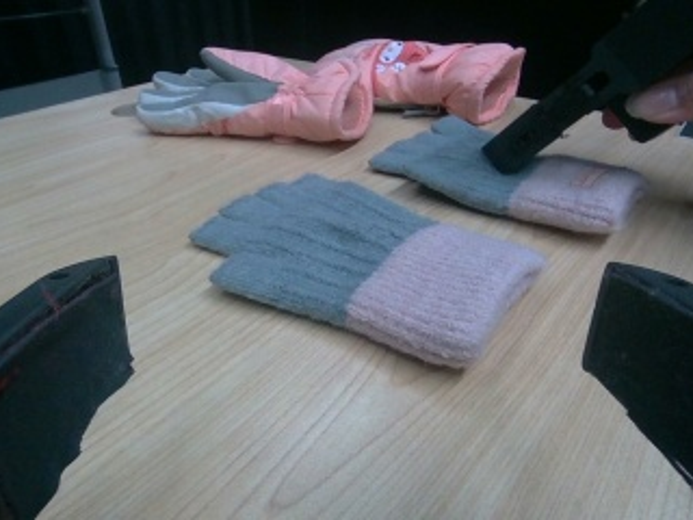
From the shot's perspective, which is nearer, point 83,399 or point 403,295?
point 83,399

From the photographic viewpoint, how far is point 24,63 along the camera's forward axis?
1363mm

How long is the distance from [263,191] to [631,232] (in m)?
0.199

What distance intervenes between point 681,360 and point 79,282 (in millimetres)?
96

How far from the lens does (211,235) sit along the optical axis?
238 mm

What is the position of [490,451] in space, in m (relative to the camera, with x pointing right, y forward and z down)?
(0.044, 0.148, 0.059)

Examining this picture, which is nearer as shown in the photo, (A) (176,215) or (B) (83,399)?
(B) (83,399)

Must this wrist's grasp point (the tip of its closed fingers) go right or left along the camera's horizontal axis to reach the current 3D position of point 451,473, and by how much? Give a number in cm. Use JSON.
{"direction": "right", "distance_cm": 3.0}

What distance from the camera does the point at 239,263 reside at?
20.8 centimetres

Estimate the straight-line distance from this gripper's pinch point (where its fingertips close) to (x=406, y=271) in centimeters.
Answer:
8.4

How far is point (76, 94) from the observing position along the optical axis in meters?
1.502

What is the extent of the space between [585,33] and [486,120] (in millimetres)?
349

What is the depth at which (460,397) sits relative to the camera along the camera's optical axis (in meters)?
0.165

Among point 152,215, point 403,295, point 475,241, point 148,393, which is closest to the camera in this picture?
point 148,393

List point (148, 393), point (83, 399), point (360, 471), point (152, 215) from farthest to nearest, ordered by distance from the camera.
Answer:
point (152, 215) > point (148, 393) > point (360, 471) > point (83, 399)

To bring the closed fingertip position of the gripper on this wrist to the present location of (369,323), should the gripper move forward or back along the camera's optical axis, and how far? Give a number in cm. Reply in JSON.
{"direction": "forward", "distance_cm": 6.6}

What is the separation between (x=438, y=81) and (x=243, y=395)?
31.3 centimetres

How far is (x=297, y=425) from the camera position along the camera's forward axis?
0.153 m

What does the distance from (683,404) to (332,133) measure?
291 mm

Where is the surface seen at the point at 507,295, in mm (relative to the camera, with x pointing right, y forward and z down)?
(60, 182, 13)

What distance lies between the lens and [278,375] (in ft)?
0.560

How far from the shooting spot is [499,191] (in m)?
0.270

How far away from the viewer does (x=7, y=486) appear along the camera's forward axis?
0.058m

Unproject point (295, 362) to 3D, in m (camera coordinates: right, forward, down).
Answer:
(-0.019, 0.176, 0.039)

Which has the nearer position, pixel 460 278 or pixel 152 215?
pixel 460 278

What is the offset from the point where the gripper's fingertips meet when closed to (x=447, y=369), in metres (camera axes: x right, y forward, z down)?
(0.035, 0.061, 0.032)
